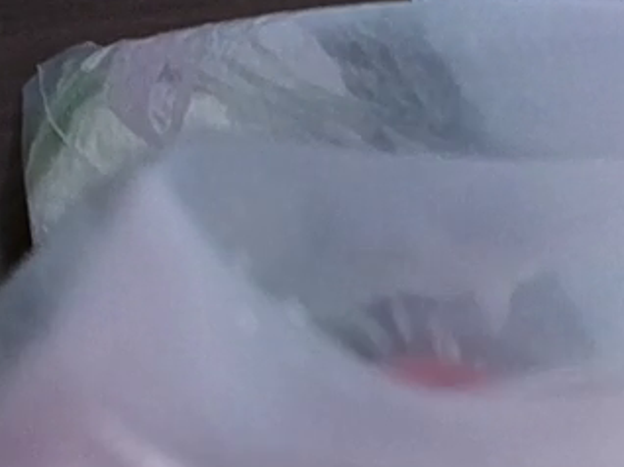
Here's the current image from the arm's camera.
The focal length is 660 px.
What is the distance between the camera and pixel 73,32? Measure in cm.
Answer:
30.6 cm
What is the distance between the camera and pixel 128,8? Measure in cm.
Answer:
33.0 cm
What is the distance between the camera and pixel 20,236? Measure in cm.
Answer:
26.0 cm
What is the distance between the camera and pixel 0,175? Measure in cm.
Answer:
26.3 cm
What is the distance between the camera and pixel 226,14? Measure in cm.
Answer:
37.0 cm
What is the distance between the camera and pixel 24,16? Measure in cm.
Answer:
29.2 cm
